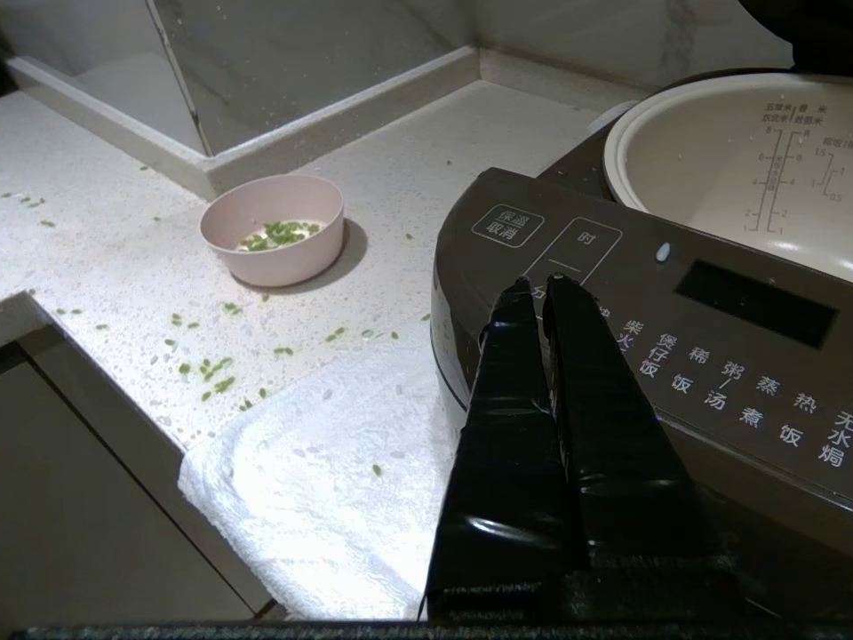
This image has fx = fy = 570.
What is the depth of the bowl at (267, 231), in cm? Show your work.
Real span ≈ 12.1 cm
Endpoints: (205, 240), (344, 222)
Span in the image = sqrt((344 - 205)^2 + (240 - 222)^2) = 140 px
Depth = focal length * real span / span in the image = 570 * 12.1 / 140 = 49.3 cm
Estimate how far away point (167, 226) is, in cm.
55.0
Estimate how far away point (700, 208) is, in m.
0.39
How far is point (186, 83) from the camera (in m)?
0.51
